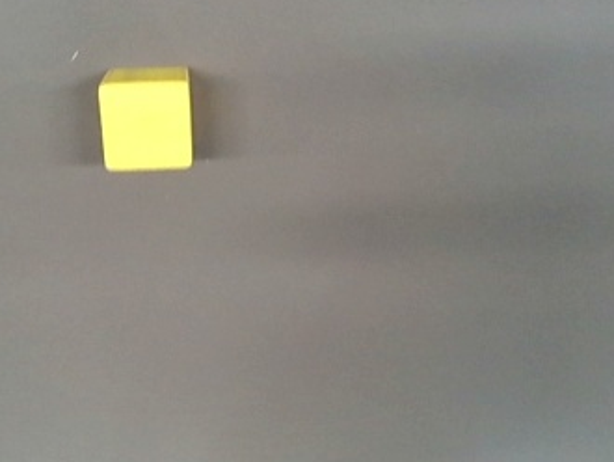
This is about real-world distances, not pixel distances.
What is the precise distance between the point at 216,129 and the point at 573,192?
24.0cm

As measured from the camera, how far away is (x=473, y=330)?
53.1 cm

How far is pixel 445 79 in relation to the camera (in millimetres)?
459

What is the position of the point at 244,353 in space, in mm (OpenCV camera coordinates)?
(-45, 87, 513)

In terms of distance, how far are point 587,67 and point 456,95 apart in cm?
8.2

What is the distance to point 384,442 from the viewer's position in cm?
55.9

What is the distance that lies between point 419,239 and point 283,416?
0.166 metres

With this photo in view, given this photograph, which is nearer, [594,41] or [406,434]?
[594,41]

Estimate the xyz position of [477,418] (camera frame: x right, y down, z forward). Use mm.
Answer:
(126, 141, 561)

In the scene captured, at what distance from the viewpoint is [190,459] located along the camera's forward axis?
542mm

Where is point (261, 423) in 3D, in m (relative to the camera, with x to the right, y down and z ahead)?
(-0.035, 0.144, 0.538)

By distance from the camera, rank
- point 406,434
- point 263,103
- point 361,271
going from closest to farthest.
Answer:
point 263,103, point 361,271, point 406,434

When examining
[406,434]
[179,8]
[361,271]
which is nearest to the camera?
[179,8]

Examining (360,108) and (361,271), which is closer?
(360,108)

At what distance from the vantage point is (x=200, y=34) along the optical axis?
1.398 ft

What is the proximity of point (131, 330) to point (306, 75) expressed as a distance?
0.211 m

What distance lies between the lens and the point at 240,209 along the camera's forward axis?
0.472m

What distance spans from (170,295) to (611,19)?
32.7cm

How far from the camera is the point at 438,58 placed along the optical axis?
1.487ft

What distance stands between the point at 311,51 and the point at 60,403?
30.4 cm

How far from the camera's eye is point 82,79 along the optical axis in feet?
1.395

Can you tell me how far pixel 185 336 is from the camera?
0.501 metres

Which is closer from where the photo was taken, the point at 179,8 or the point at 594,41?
the point at 179,8
